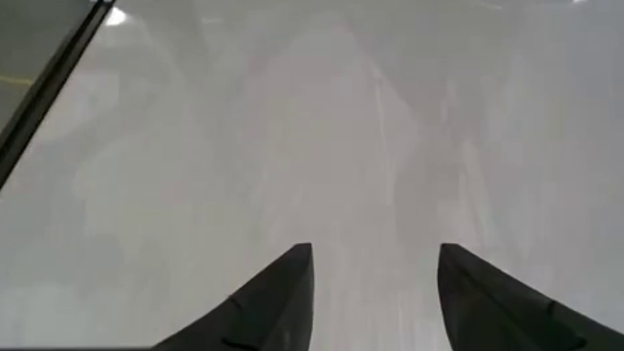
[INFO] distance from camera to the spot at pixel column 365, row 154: 0.247 m.
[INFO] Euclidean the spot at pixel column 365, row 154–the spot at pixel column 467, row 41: 0.136 m.
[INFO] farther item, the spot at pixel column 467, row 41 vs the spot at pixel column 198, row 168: The spot at pixel column 467, row 41.
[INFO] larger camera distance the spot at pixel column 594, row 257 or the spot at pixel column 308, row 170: The spot at pixel column 308, row 170.
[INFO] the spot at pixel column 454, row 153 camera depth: 0.244 m.
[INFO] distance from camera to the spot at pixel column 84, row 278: 0.204 m.
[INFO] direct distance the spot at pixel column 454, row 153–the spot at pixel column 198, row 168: 0.146 m.
